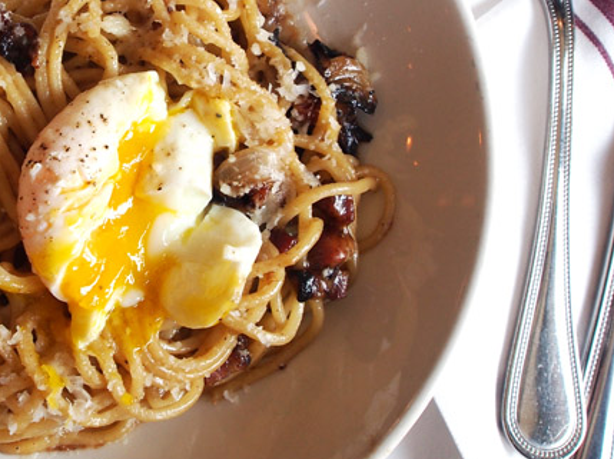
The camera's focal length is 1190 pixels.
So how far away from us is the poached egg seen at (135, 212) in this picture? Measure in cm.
29.6 cm
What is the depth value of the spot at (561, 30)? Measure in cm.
35.7 cm
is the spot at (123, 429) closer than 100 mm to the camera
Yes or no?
no
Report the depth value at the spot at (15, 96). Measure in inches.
12.4 in
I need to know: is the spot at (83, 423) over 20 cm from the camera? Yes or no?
yes
